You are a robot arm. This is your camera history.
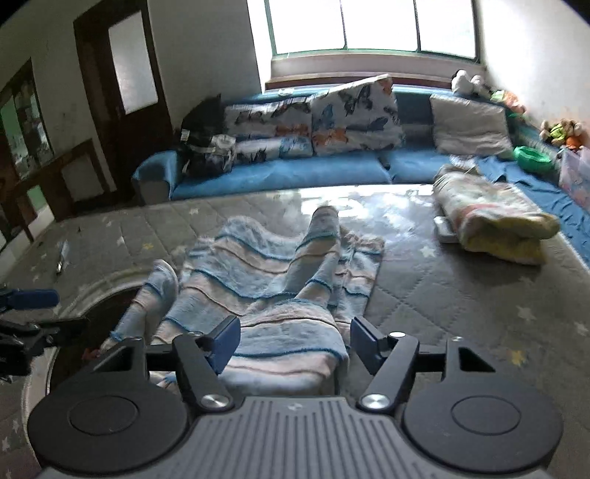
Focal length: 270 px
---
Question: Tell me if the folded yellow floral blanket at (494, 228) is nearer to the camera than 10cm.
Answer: no

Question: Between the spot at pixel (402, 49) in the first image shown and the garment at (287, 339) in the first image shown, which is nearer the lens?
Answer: the garment at (287, 339) in the first image shown

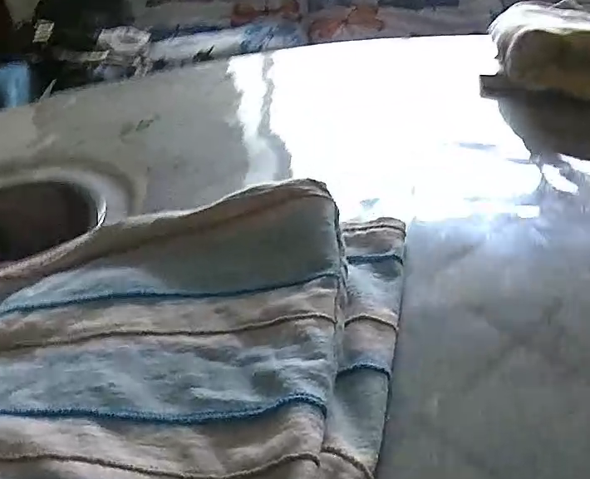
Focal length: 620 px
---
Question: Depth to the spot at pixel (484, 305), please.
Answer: 24.5cm

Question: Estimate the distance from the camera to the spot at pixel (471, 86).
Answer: 46.6cm

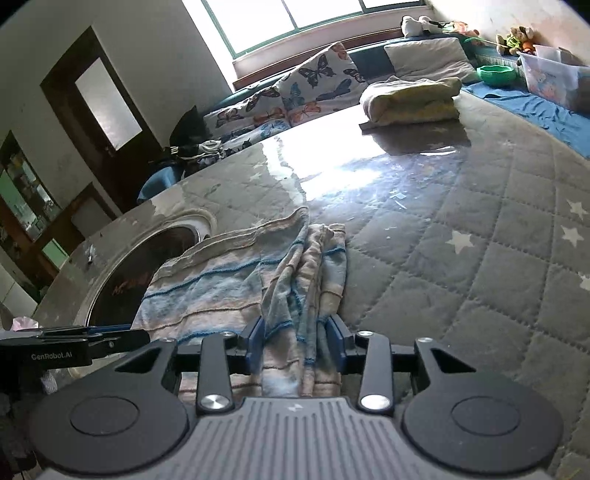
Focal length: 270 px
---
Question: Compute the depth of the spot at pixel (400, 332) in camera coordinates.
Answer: 15.5cm

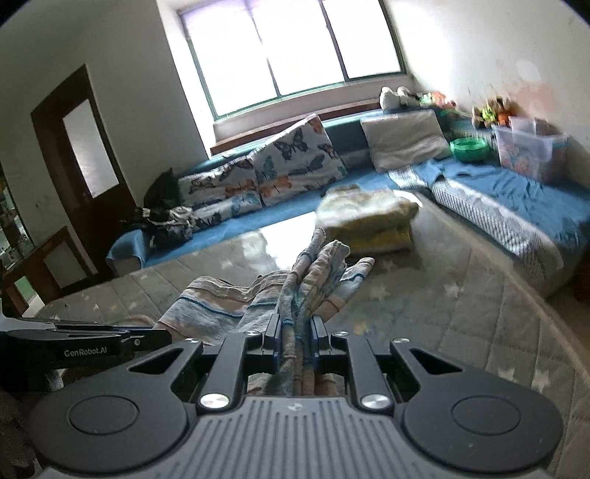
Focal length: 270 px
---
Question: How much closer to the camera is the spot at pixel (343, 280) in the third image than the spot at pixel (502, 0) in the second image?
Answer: 168.0cm

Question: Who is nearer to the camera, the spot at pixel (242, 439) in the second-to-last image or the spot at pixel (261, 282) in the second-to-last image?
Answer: the spot at pixel (242, 439) in the second-to-last image

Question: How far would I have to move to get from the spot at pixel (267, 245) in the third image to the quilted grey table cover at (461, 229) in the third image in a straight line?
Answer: 15.9cm

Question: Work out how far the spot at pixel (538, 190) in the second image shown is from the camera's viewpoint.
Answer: 31.9cm

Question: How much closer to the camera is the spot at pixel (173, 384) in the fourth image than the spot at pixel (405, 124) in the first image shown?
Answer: 154.9cm

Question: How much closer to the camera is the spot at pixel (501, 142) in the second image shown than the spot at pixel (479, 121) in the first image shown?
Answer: 100.4cm

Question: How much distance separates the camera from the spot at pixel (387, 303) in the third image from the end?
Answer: 23.6cm

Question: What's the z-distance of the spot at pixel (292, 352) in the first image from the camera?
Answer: 17.8cm

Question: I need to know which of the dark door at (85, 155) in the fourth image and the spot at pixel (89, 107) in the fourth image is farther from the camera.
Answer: the dark door at (85, 155) in the fourth image

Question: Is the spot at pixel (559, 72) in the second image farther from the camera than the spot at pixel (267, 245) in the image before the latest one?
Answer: yes

